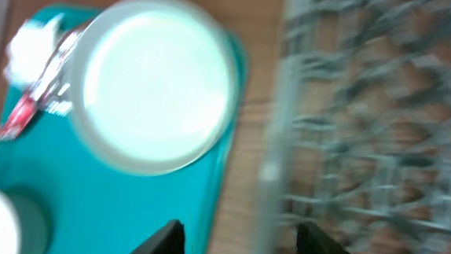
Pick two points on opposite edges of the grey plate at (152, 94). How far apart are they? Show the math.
Actual size: about 18.5 cm
Edges: (70, 87), (236, 87)
Size in the image = 236 - 70 = 166 px
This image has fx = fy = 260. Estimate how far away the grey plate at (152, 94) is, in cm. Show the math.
Distance from the camera = focal length * actual size / size in the image = 260 * 18.5 / 166 = 29.0 cm
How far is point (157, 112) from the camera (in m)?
0.293
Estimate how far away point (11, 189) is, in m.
0.332
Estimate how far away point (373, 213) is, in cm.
23.4
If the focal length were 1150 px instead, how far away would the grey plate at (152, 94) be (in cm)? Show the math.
Distance from the camera = focal length * actual size / size in the image = 1150 * 18.5 / 166 = 128.2 cm
